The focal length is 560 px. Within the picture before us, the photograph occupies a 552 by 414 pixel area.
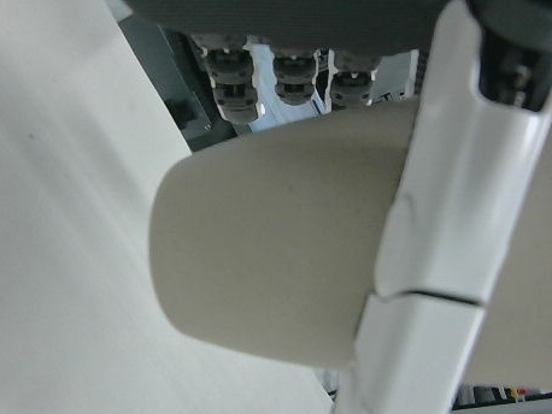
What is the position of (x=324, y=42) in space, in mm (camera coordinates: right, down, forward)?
(8, -27, 91)

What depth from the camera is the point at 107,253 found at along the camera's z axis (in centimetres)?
32.9

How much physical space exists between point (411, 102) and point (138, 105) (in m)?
0.303

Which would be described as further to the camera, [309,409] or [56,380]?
[309,409]

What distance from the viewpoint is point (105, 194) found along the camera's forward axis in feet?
1.113

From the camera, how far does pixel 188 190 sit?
0.422 ft

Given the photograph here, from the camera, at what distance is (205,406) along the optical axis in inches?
14.91

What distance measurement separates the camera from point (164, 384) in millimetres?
346

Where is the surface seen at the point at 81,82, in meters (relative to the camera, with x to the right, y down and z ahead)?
(-0.119, -0.077, 0.343)

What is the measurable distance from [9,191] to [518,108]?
0.262 metres

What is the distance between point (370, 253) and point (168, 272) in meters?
0.050

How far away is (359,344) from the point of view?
0.096 metres

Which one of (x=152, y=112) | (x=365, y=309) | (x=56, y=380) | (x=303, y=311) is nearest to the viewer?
(x=365, y=309)

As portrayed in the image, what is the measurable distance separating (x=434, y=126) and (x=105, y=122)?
310 millimetres

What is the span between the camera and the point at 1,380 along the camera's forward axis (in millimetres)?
250

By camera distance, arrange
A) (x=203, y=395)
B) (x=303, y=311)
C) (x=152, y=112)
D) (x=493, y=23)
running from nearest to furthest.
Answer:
(x=493, y=23) → (x=303, y=311) → (x=203, y=395) → (x=152, y=112)

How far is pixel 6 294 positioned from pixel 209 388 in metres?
0.170

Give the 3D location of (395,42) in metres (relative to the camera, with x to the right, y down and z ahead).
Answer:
(0.019, -0.027, 0.089)

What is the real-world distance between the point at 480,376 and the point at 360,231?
3.6 centimetres

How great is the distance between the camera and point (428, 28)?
0.085m

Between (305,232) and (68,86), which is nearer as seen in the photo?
(305,232)

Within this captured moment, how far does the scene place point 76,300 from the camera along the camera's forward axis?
0.982ft

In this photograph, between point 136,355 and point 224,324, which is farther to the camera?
point 136,355
